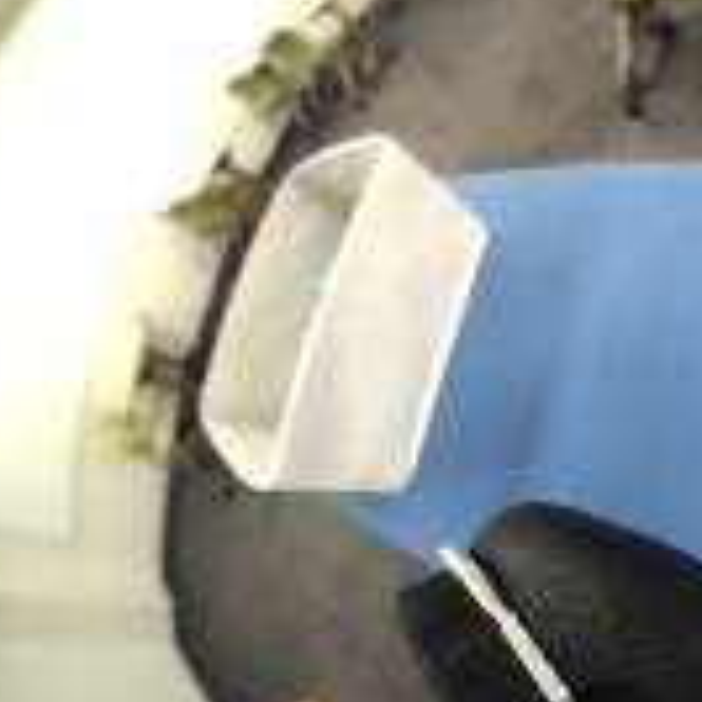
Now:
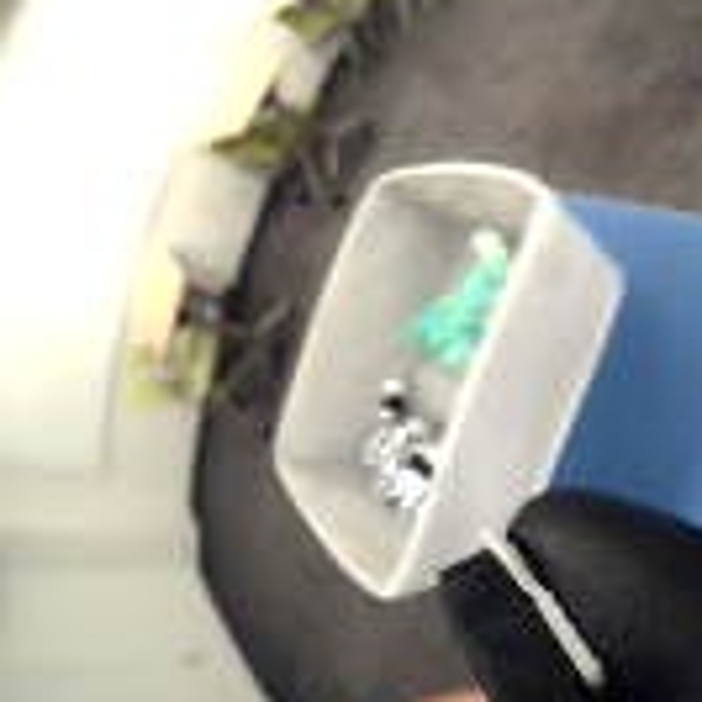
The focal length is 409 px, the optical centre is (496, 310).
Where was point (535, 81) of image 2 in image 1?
[465, 130]
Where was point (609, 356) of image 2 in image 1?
[487, 293]
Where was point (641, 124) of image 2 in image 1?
[559, 154]
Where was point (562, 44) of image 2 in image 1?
[487, 94]
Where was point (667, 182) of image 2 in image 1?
hidden
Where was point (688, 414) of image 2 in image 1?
[555, 324]
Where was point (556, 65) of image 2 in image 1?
[483, 113]
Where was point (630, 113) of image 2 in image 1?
[549, 146]
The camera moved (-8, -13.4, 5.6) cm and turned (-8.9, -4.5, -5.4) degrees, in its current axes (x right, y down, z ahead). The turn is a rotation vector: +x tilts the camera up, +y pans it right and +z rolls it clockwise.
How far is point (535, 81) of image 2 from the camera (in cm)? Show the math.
Match in image 1: (465, 130)
Lens distortion: too large to triangulate
Estimated depth ≈ 152.5 cm
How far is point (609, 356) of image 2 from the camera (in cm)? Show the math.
Match in image 1: (487, 293)
Lens distortion: small
Corrected for the turn = (487, 293) rotated by (8.9, 4.5, 5.4) degrees = (524, 229)
Parallax in y = 229 - 356 = -127 px
Pixels from centre = 229 - 310 = -81 px
Depth = (focal length * move down - pixels from centre * move ahead) / parallax = (409 * (-13.4) - (-81) * 5.6) / (-127) = (-5480.6 - (-453.6)) / (-127) = -5027 / (-127) = 39.6 cm
